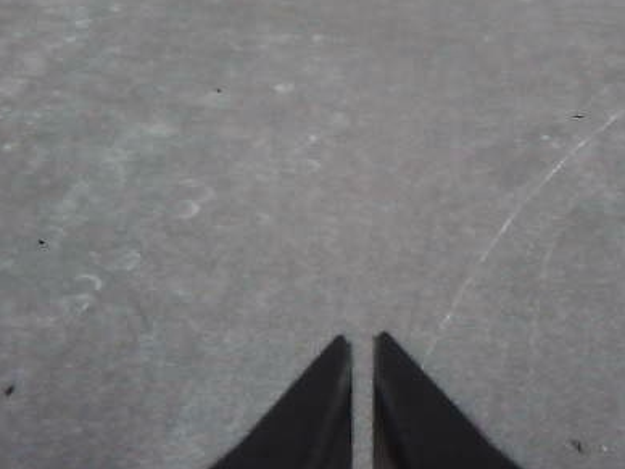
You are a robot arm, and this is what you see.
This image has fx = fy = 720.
Prompt: Depth to the spot at (620, 229), please. Measure in mm. No need to be exact.
Response: Depth: 355 mm.

Prompt: Say the depth of the spot at (139, 65). Measure in mm. No need to be exact.
Response: About 474 mm.

Prompt: how far the spot at (42, 468) from the spot at (99, 468)
Measure in mm. No need to be exact.
Response: 17 mm or so.

Prompt: Estimate the camera's range to the spot at (42, 468). Measure in mm. No need to be exact.
Response: Maybe 242 mm.

Prompt: I'm trying to figure out how much farther back the spot at (194, 0) is than the spot at (99, 468). Any idea? Measure in mm. No need to be exact.
Response: Approximately 326 mm.

